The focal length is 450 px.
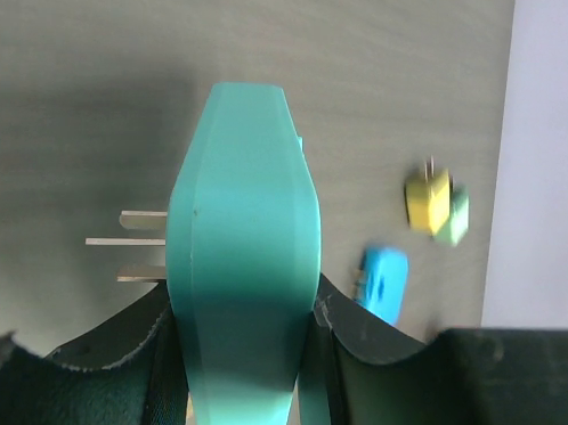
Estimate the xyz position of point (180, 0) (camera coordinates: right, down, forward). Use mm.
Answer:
(-48, -99, 206)

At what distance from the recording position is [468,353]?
1.51 inches

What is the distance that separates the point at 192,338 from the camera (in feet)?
0.346

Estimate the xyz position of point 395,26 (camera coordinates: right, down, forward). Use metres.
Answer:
(0.088, -0.148, 0.359)

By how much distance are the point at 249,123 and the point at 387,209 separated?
27.5 centimetres

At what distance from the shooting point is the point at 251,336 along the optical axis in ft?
0.347

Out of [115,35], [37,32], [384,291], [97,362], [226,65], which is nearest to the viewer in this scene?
[97,362]

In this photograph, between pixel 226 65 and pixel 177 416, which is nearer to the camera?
pixel 177 416

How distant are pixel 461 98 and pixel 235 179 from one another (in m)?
0.449

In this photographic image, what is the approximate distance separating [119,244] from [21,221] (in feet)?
0.141

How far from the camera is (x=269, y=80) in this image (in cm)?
25.8

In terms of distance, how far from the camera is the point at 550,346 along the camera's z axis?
35 mm

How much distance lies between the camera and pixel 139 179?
20.1 cm

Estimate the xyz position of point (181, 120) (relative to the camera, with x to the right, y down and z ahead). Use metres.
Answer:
(-0.050, -0.045, 0.215)

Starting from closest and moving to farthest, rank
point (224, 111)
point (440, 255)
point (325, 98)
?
1. point (224, 111)
2. point (325, 98)
3. point (440, 255)

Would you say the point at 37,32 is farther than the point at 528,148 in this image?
No

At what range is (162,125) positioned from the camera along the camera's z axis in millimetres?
207

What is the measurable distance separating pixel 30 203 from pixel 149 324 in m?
0.107

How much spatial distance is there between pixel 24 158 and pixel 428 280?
1.354ft

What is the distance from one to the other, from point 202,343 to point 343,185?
0.240 m

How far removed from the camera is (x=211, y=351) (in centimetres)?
10.9

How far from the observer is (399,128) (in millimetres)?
386
